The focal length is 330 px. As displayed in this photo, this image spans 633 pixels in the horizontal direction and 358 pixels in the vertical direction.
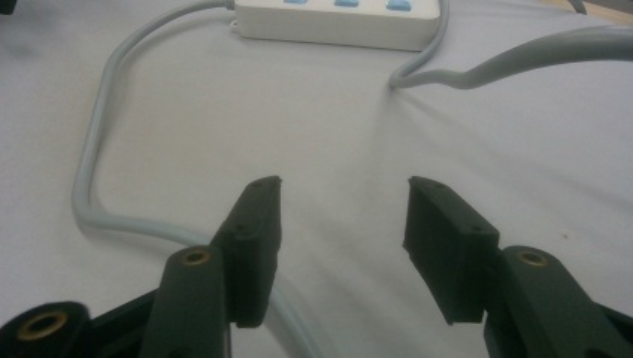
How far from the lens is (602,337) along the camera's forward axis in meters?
0.049

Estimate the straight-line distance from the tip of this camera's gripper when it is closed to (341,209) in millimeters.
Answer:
58

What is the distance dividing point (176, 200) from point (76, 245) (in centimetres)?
4.8

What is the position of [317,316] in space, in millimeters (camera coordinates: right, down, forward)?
(1, 58, 135)

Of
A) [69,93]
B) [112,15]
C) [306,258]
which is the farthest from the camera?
[112,15]

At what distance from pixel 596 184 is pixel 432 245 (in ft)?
0.536

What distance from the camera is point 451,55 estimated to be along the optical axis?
0.266m

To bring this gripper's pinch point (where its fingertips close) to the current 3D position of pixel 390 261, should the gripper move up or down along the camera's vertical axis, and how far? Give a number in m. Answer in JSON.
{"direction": "down", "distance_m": 0.032}

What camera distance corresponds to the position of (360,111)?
0.220 metres

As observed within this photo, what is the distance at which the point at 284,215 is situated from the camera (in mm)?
166

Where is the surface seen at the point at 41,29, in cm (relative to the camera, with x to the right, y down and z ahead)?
(-24.4, -13.3, 28.7)

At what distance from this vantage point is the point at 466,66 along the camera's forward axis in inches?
10.09

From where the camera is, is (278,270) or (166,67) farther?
(166,67)

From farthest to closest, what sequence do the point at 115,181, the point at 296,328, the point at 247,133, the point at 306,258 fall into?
the point at 247,133, the point at 115,181, the point at 306,258, the point at 296,328

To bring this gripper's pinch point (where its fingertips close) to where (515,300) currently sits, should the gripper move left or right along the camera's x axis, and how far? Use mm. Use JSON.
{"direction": "right", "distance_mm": 28}

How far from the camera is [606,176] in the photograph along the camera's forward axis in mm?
186

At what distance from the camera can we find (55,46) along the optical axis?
26.8 centimetres

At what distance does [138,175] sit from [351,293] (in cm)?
13.3

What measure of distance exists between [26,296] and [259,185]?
0.125 metres

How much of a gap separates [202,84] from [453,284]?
22.1cm

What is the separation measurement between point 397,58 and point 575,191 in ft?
0.507

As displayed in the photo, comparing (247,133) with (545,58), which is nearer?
(545,58)

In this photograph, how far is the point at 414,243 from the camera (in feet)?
0.310

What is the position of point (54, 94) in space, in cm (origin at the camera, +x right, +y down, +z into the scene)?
(-18.5, -6.0, 22.8)

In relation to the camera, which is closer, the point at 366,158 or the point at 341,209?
the point at 341,209

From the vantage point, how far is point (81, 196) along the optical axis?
16.9 cm

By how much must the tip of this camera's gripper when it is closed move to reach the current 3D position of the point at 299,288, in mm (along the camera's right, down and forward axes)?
(-16, 42, 30)
